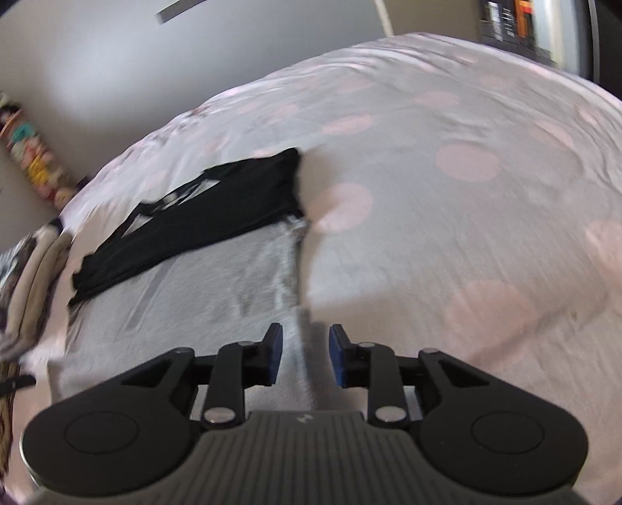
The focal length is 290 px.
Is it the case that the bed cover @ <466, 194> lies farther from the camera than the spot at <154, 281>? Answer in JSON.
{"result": false}
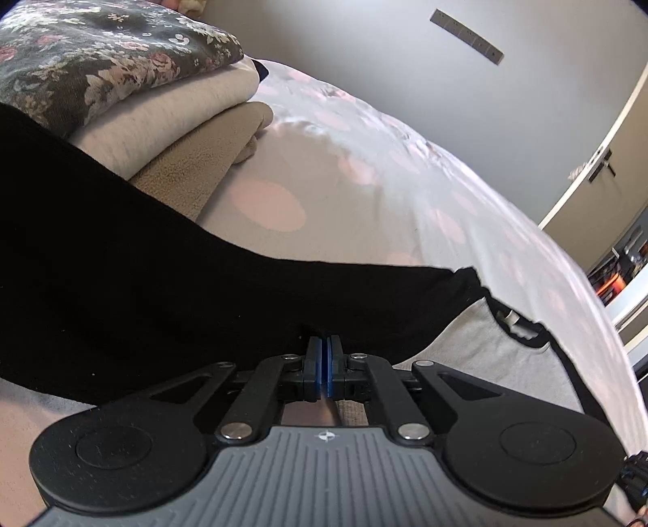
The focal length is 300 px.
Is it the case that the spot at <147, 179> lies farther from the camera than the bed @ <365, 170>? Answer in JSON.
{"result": false}
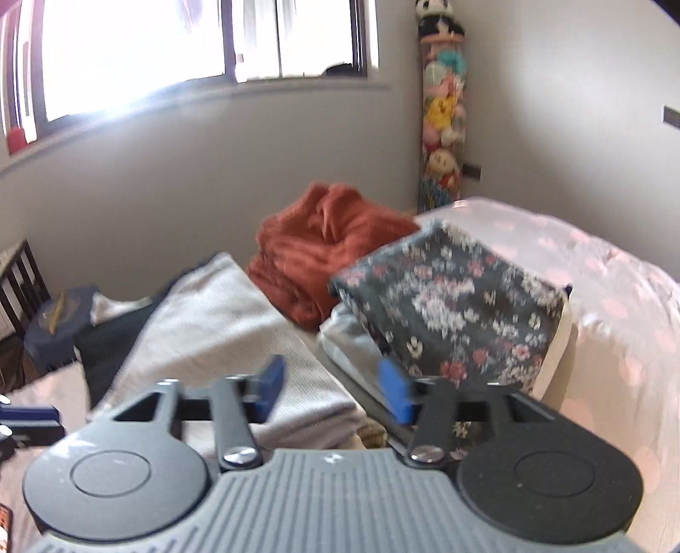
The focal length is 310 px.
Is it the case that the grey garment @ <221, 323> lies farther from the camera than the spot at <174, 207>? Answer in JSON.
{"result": false}
